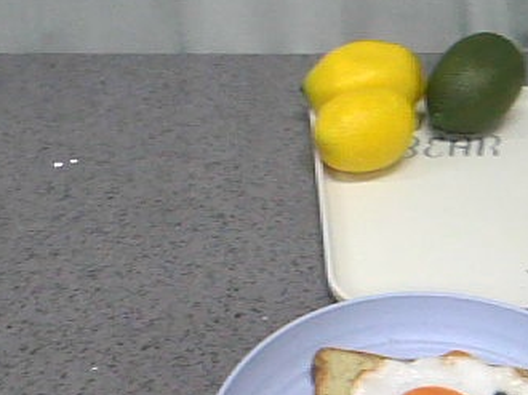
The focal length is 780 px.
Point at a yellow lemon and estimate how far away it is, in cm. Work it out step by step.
Position in the image: (365, 63)
Opposite edges: (307, 77), (422, 69)
Size in pixels = √((422 − 307)² + (77 − 69)²) = 115 px
Actual size ≈ 8.4 cm
Depth = focal length × actual size / size in pixels = 780 × 8.4 / 115 = 57.0 cm
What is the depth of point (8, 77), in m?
0.665
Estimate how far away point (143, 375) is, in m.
0.420
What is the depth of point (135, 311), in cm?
45.7
